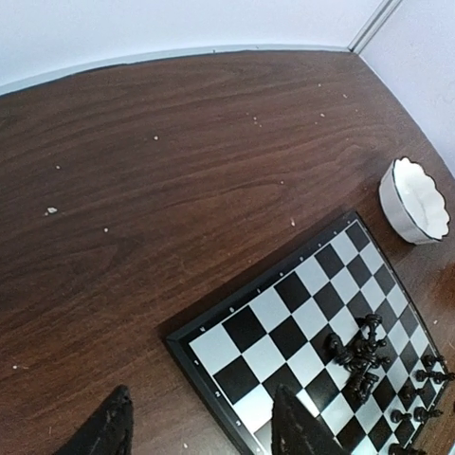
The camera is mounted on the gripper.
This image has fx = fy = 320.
The in-plane displacement between the gripper axis and the pawn located at x=398, y=416 amounts to 22 cm to the right and 20 cm down.
The gap from the gripper tips to the board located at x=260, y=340 is around 18 cm.
